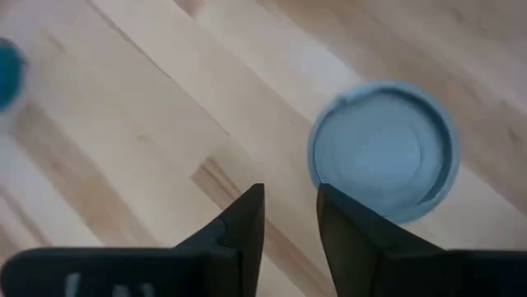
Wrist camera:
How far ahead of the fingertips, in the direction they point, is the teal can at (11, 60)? 14 cm
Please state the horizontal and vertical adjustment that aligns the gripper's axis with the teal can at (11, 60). 22 cm to the left, 5 cm up
